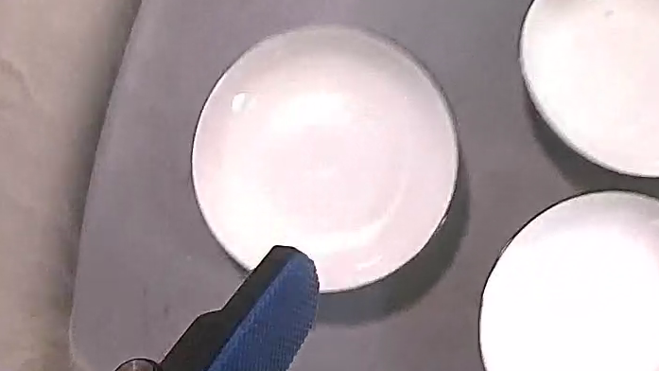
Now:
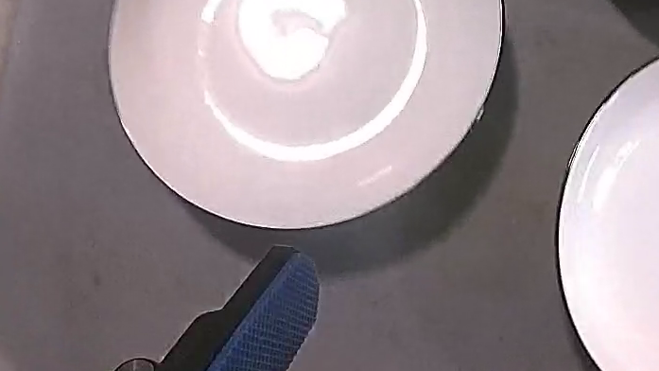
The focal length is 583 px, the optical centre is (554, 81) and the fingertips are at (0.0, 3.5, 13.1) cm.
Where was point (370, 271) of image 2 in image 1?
[358, 324]
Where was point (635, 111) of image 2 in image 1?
[547, 233]
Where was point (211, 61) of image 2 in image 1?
[261, 174]
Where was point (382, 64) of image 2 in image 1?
[376, 190]
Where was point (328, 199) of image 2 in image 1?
[335, 274]
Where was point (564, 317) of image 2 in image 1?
out of view
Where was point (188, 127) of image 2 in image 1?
[246, 216]
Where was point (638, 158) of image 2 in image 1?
[550, 263]
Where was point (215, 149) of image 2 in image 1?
[262, 233]
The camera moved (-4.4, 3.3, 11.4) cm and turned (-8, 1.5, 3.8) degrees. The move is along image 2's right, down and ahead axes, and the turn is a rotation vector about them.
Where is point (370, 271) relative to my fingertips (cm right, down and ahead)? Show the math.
In image 1: (358, 324)
Lens distortion: too large to triangulate
Estimated depth: about 22.2 cm
Right of the camera: about -7.6 cm
Down from the camera: about 7.8 cm
From the fingertips = (right, down, depth) - fingertips = (-7.6, 7.8, 22.2) - (0.0, 3.5, 13.1) = (-7.6, 4.3, 9.1) cm
Between the fingers? no
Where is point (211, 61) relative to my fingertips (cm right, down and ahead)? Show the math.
In image 1: (261, 174)
Lens distortion: too large to triangulate
Estimated depth: about 22.2 cm
Right of the camera: about -15.0 cm
Down from the camera: about -0.8 cm
From the fingertips = (right, down, depth) - fingertips = (-15.0, -0.8, 22.2) - (0.0, 3.5, 13.1) = (-15.0, -4.3, 9.1) cm
Between the fingers? no
